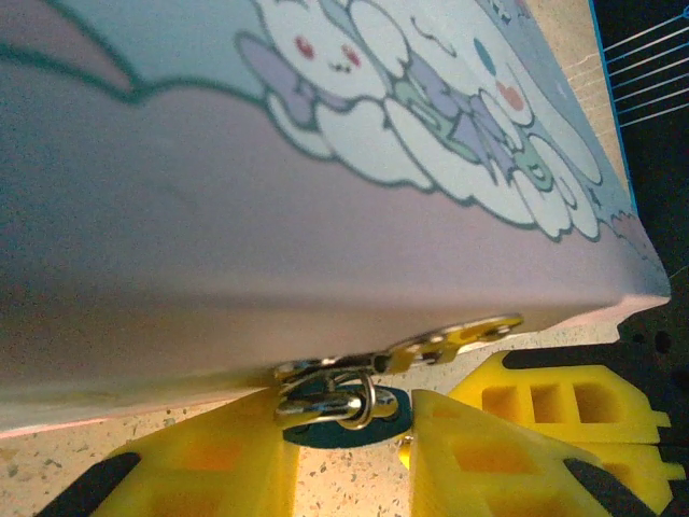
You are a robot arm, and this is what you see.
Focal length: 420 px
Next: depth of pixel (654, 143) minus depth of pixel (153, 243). About 52.8 centimetres
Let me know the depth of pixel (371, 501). About 16.3 centimetres
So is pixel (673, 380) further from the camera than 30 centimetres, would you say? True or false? False
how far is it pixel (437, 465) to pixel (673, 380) About 8.7 centimetres
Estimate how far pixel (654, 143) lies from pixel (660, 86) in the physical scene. About 7.3 centimetres
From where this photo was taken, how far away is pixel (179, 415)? About 11.9 centimetres
